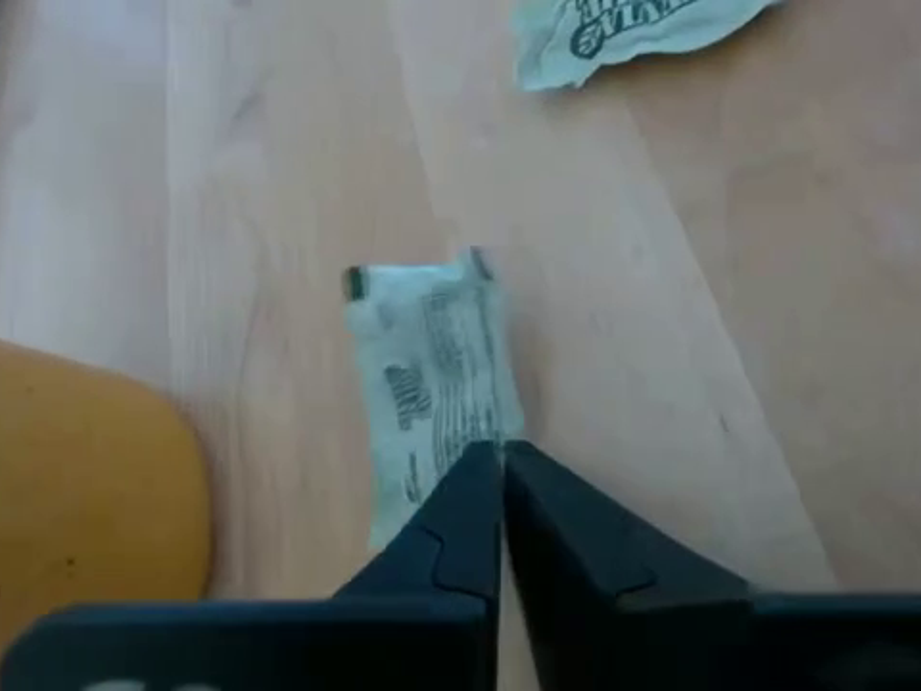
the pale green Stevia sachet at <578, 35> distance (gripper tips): 0.10 m
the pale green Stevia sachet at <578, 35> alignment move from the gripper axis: right by 0.02 m; up by 0.07 m
